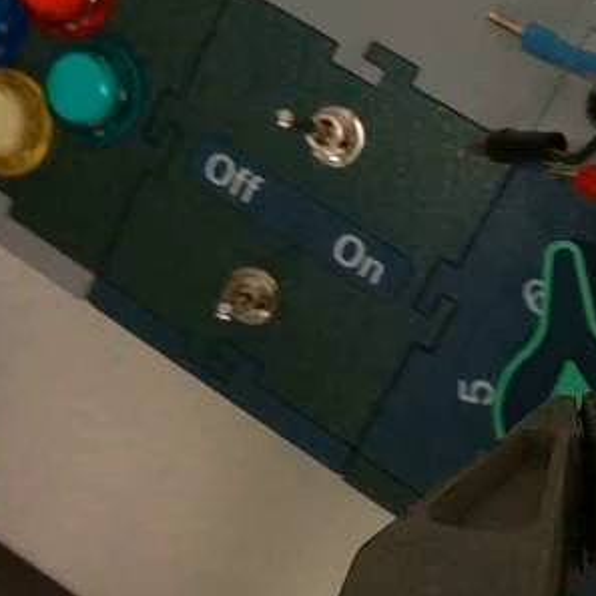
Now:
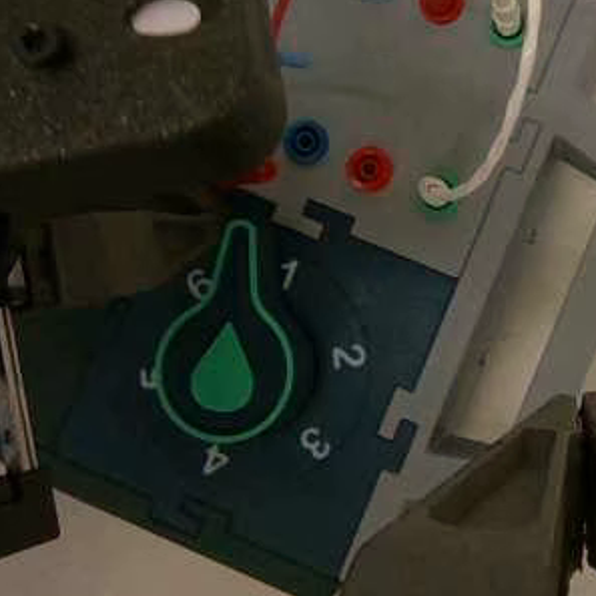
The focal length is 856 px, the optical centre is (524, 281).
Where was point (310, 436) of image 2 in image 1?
out of view
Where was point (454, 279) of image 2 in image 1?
out of view
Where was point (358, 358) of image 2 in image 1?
out of view
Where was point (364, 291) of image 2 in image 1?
out of view
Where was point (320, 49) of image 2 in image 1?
out of view
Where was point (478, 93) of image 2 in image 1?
out of view
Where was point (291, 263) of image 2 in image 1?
out of view
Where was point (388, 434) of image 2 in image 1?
out of view
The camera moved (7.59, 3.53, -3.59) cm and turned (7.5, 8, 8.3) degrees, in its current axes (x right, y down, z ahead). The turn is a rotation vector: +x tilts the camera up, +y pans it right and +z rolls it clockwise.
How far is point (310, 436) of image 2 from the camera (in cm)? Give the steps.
Same point in image 1: out of view, so can't triangulate
Depth by eye ≈ 26.2 cm
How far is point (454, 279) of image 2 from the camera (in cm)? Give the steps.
Same point in image 1: out of view, so can't triangulate
Depth by eye ≈ 26.2 cm
